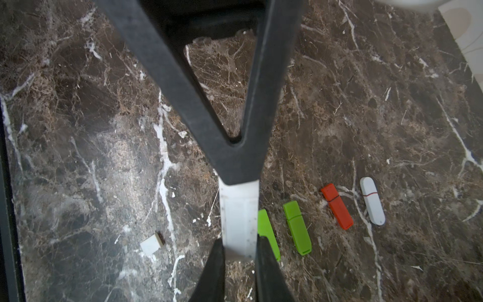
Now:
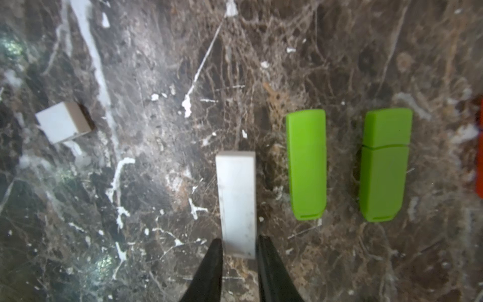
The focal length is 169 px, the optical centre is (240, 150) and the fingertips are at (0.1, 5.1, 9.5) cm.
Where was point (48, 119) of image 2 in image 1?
[145, 244]
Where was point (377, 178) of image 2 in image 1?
[296, 232]
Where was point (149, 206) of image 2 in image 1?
[192, 282]
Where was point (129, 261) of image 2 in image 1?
out of view
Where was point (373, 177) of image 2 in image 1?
[294, 232]
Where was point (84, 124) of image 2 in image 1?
[160, 242]
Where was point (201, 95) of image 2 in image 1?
[214, 214]
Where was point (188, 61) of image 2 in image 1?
[208, 202]
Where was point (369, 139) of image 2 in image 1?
[286, 216]
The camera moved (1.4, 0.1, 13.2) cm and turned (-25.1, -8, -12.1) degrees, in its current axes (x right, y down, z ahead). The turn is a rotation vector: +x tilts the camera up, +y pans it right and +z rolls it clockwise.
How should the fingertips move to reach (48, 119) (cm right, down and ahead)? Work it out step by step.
Match in image 1: (145, 244)
Lens distortion: small
With the camera's turn undone = (145, 244) rotated by (25.1, 8, 12.1) degrees = (174, 144)
Disparity in x = 174 - 48 = 126 px
Pixels from centre = 174 - 240 = -66 px
Depth = (focal length * move right - pixels from centre * move ahead) / disparity = (169 * 1.4 - (-66) * 13.2) / 126 = (236.6 - (-871.2)) / 126 = 1107.8 / 126 = 8.8 cm
Right of the camera = (x - centre x) * depth / focal length = (48 - 240) * 8.8 / 169 = -10.0 cm
Down from the camera = (y - centre y) * depth / focal length = (119 - 150) * 8.8 / 169 = -1.6 cm
Offset = (right, down, depth) - fingertips = (-10.0, -1.6, 8.8) - (0.1, 5.1, 9.5) = (-10.1, -6.7, -0.7) cm
Would the fingertips close on that exact spot? no
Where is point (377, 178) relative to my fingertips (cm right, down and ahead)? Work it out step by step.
Match in image 1: (296, 232)
Lens distortion: small
With the camera's turn undone = (296, 232) rotated by (25.1, 8, 12.1) degrees = (305, 166)
Disparity in x = 305 - 377 = -72 px
Pixels from centre = 305 - 240 = 65 px
Depth = (focal length * move right - pixels from centre * move ahead) / disparity = (169 * 1.4 - 65 * 13.2) / (-72) = (236.6 - 858) / (-72) = -621.4 / (-72) = 8.6 cm
Right of the camera = (x - centre x) * depth / focal length = (377 - 240) * 8.6 / 169 = 7.0 cm
Down from the camera = (y - centre y) * depth / focal length = (178 - 150) * 8.6 / 169 = 1.4 cm
Offset = (right, down, depth) - fingertips = (7.0, 1.4, 8.6) - (0.1, 5.1, 9.5) = (6.9, -3.7, -0.9) cm
Would the fingertips close on that exact spot? no
